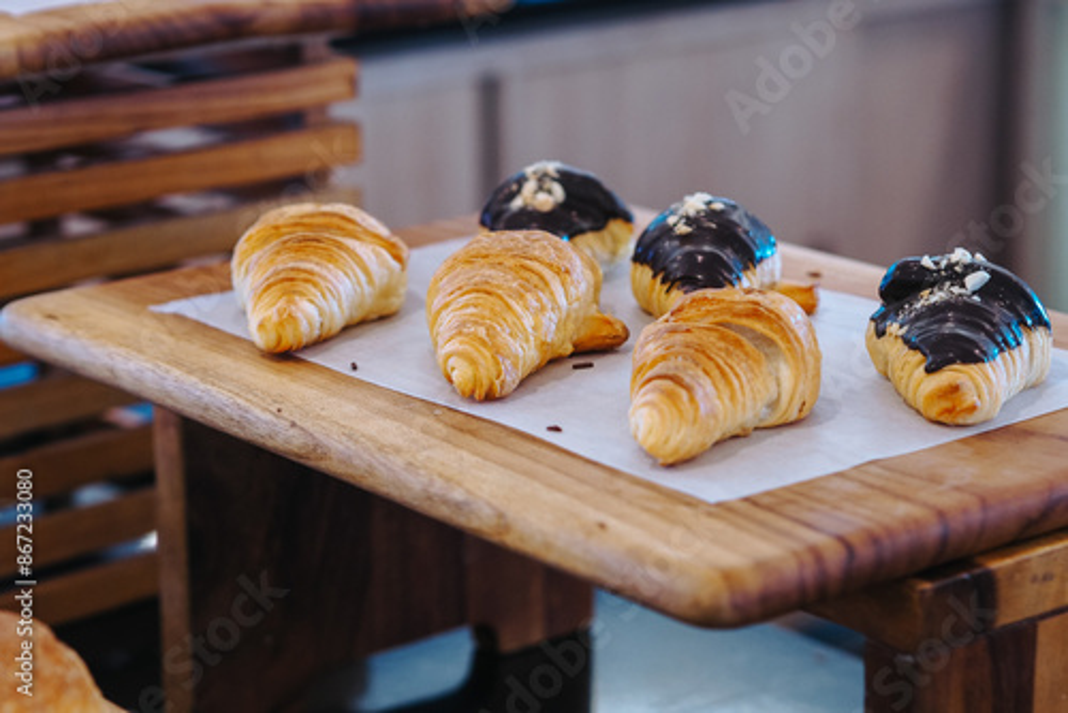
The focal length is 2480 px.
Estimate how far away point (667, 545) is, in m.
1.070
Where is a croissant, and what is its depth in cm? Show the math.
Pixel: (513, 310)
Endpoints: (432, 338), (601, 278)
Apparent size = √((601 - 432)² + (338 - 278)²) = 179 px
Real size ≈ 9.2 cm
Distance from the camera = focal length · real size / apparent size = 2480 · 9.2 / 179 = 127.5 cm
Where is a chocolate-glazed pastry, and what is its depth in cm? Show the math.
Pixel: (957, 336)
Endpoints: (878, 308), (1047, 372)
Apparent size = √((1047 - 878)² + (372 - 308)²) = 181 px
Real size ≈ 8.8 cm
Distance from the camera = focal length · real size / apparent size = 2480 · 8.8 / 181 = 120.6 cm
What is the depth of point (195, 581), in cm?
148.1
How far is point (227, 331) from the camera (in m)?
1.357
